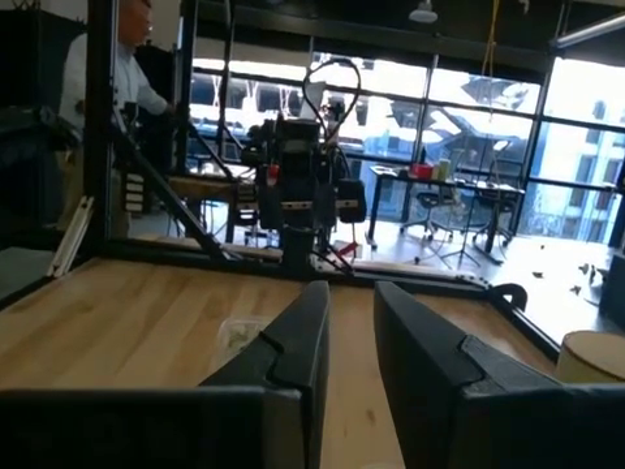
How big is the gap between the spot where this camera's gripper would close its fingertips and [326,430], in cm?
32.6

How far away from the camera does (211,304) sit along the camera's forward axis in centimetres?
62.9

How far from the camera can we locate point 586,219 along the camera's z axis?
457.4 cm

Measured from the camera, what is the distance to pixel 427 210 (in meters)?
4.424

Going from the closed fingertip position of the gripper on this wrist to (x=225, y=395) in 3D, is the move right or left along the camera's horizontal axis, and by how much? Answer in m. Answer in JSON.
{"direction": "left", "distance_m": 0.020}

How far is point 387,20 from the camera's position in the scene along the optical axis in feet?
14.179

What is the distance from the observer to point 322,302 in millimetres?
92

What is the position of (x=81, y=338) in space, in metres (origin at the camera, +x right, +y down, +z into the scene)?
(-0.266, 0.119, 0.491)

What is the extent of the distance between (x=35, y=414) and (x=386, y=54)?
4.806 meters

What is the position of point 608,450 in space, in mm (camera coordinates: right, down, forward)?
(26, 19, 36)

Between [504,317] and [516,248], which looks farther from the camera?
[516,248]

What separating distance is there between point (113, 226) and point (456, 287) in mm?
647

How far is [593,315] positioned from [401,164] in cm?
225.9

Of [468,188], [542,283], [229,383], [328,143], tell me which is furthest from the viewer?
[468,188]

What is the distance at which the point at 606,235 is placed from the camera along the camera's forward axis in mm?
4586

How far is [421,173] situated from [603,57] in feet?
7.461

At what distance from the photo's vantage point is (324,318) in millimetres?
85

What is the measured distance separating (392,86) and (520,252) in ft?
7.298

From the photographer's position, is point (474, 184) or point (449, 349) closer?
point (449, 349)

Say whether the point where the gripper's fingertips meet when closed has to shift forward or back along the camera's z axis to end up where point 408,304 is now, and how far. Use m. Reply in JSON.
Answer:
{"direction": "back", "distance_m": 0.017}

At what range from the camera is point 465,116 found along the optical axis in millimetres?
4461

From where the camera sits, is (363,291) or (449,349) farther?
(363,291)

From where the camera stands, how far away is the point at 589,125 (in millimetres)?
4434

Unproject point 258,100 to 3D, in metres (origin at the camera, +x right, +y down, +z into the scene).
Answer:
(-0.554, -1.374, 4.360)

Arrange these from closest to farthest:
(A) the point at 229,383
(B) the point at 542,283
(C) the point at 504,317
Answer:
(A) the point at 229,383, (C) the point at 504,317, (B) the point at 542,283

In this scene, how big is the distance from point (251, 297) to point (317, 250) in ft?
0.547

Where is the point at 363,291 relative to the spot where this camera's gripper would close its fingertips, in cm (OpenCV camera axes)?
(8.1, 8.5, 66.2)
